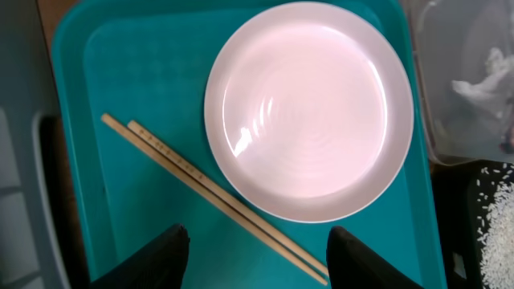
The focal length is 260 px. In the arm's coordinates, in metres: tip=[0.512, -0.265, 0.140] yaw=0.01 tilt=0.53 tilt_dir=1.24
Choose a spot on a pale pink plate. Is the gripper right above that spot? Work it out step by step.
Pale pink plate: at (309, 119)
Going straight down, the gripper lands at: (227, 191)
Error right in the image ≈ 0.074 m
Error up in the image ≈ 0.063 m
Image right, in the arm's axes = (cos(yaw), sin(yaw)) = (cos(0.01), sin(0.01)) = (1.000, 0.010)
Image up, in the arm's axes = (-sin(yaw), cos(yaw)) = (-0.010, 1.000)
Move = error right × image right + error up × image up = 0.074 × (1.000, 0.010) + 0.063 × (-0.010, 1.000) = (0.073, 0.064) m
Goal = tip + move = (0.512, -0.265) + (0.073, 0.064) = (0.585, -0.201) m
Distance to move = √(0.073² + 0.064²) = 0.097 m
Lined up (within 0.02 m)? 0.097 ≥ 0.02, so no
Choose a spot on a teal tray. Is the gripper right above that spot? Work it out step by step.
Teal tray: at (136, 48)
Going straight down, the gripper lands at: (227, 191)
Error right in the image ≈ -0.076 m
Error up in the image ≈ 0.118 m
Image right, in the arm's axes = (cos(yaw), sin(yaw)) = (cos(0.01), sin(0.01)) = (1.000, 0.010)
Image up, in the arm's axes = (-sin(yaw), cos(yaw)) = (-0.010, 1.000)
Move = error right × image right + error up × image up = -0.076 × (1.000, 0.010) + 0.118 × (-0.010, 1.000) = (-0.077, 0.117) m
Goal = tip + move = (0.512, -0.265) + (-0.077, 0.117) = (0.435, -0.148) m
Distance to move = √((-0.077)² + 0.117²) = 0.140 m
Lined up (within 0.02 m)? 0.140 ≥ 0.02, so no
